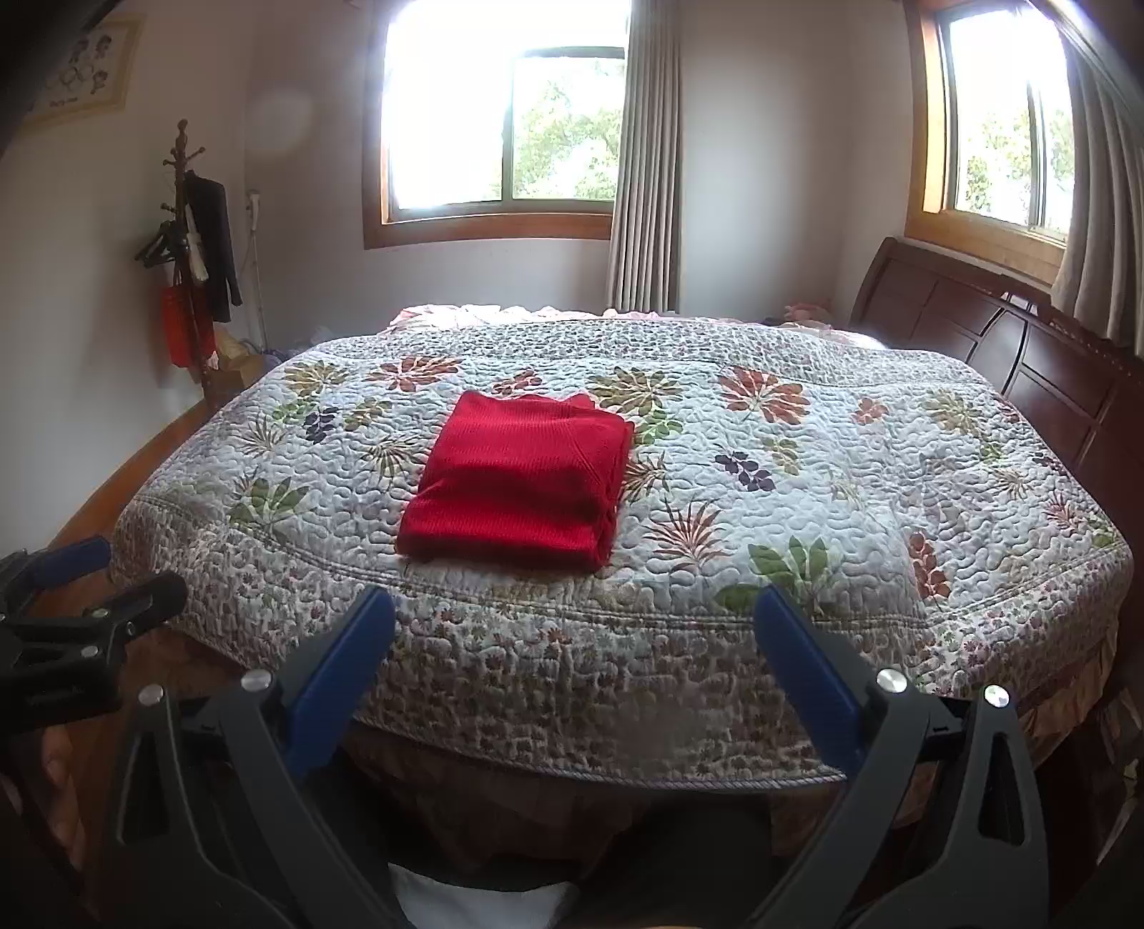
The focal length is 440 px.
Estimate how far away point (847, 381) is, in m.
0.71
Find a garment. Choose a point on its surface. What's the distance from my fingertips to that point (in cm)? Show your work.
Where the fingertips would meet: pixel (578, 590), depth ≈ 12.9 cm
Garment: pixel (518, 487), depth ≈ 46.0 cm
Ahead = object depth − fingertip depth = 46.0 − 12.9 = 33.1 cm
Right of the fingertips ≈ -6.0 cm
Down from the fingertips ≈ -1.8 cm
Total distance = √(ahead² + right² + down²) = √(33.1² + (-6.0)² + (-1.8)²) = 33.7 cm
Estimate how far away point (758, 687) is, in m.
0.35
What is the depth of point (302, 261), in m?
2.13
